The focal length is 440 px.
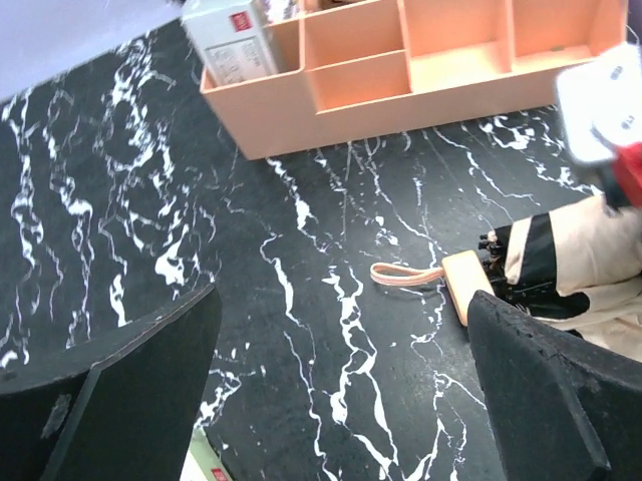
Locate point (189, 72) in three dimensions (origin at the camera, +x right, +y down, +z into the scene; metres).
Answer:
(-0.149, -0.191, 0.502)

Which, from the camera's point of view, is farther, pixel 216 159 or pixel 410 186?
pixel 216 159

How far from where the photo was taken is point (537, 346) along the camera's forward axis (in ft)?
0.303

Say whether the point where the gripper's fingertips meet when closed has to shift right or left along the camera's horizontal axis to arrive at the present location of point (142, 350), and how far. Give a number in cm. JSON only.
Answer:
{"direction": "left", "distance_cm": 4.6}

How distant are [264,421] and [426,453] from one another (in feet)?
0.371

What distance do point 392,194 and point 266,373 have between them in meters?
0.173

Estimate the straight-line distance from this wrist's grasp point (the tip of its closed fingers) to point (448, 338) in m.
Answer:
0.175

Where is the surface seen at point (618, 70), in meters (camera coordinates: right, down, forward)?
(0.104, -0.059, 0.144)

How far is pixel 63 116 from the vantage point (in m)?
0.525

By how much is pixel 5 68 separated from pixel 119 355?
0.626 m

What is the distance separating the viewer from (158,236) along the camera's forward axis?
0.405 meters

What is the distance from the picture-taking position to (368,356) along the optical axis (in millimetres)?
305

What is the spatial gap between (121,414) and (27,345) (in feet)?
1.223

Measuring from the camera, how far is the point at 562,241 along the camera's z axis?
0.249 meters

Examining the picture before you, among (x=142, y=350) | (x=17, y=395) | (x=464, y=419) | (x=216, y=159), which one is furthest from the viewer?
(x=216, y=159)

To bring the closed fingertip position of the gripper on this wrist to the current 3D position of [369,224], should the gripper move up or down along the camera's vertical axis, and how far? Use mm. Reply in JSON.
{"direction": "up", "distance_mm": 32}

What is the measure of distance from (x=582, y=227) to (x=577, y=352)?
0.627 ft

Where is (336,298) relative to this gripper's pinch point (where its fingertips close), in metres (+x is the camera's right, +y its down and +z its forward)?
(0.006, 0.025, 0.182)

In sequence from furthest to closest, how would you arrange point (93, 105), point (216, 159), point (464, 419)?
point (93, 105)
point (216, 159)
point (464, 419)

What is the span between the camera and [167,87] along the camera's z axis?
1.643 ft

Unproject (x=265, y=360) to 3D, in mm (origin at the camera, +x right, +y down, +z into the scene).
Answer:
(-41, 89, 325)

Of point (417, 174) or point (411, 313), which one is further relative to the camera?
point (417, 174)

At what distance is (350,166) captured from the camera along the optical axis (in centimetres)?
38.3

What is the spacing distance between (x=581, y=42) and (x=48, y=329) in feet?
1.763

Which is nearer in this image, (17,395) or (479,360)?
(17,395)

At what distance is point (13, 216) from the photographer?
1.536 feet

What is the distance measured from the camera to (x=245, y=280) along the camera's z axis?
14.19 inches
